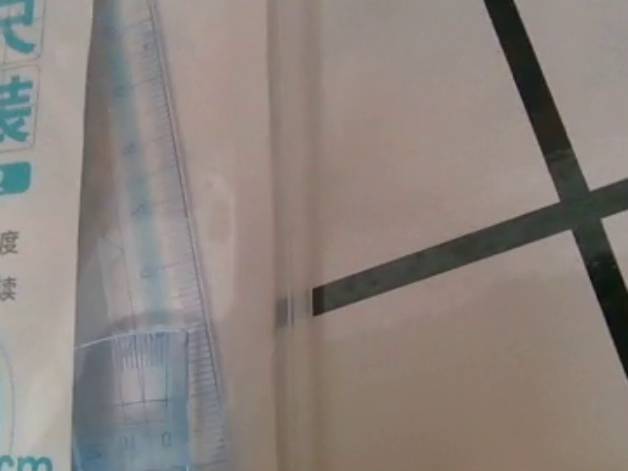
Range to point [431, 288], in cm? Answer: 9.5 cm
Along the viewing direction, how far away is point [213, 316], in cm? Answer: 10.2 cm
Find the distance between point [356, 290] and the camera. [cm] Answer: 9.8 cm
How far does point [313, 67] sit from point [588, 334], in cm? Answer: 5.5 cm
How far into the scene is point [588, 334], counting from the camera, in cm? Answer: 8.8 cm
